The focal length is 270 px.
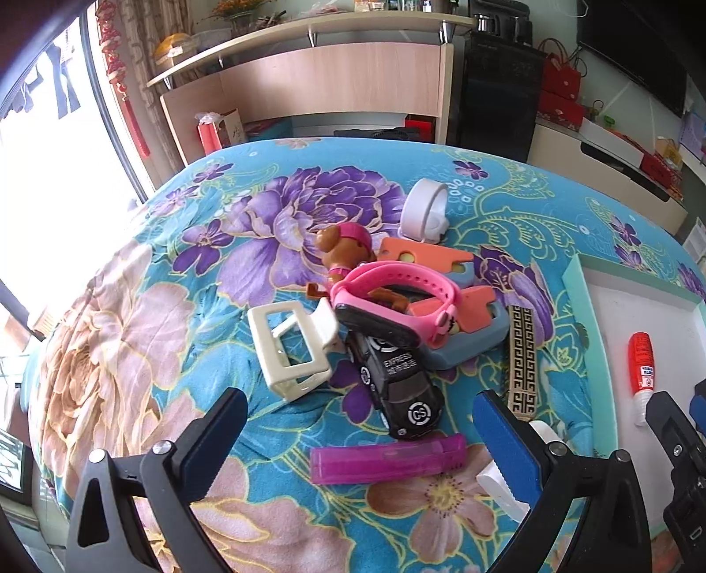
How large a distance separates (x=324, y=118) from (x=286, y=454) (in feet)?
5.666

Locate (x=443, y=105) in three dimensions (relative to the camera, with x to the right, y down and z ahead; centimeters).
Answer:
(28.4, -68.4, 67.7)

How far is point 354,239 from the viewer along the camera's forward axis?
0.585ft

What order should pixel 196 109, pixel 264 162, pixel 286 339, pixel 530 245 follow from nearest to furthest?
1. pixel 286 339
2. pixel 530 245
3. pixel 264 162
4. pixel 196 109

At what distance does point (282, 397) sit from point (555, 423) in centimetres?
17.2

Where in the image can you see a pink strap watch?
(388, 300)

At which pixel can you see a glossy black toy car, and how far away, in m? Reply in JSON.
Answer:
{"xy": [397, 388], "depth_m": 0.128}

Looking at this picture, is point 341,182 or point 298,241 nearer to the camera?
point 298,241

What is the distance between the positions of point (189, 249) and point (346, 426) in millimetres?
221

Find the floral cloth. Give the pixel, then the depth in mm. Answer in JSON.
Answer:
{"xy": [132, 308], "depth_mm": 192}

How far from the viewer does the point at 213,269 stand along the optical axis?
8.46 inches

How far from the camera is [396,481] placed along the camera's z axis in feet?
0.393

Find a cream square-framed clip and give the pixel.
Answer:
(289,347)

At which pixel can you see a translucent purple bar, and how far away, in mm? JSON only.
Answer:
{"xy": [388, 459], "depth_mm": 120}

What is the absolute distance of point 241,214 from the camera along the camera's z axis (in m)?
0.255

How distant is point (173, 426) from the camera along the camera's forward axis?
0.446 ft

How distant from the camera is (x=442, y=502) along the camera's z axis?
0.366 ft

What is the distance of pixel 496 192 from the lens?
25.5cm

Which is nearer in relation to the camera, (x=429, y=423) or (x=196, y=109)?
(x=429, y=423)

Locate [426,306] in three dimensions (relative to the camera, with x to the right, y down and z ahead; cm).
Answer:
(3.9, -0.3, 15.4)

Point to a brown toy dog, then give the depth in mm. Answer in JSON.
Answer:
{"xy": [342, 251], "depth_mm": 177}

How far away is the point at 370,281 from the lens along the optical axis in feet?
0.498

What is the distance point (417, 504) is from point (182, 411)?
154 millimetres
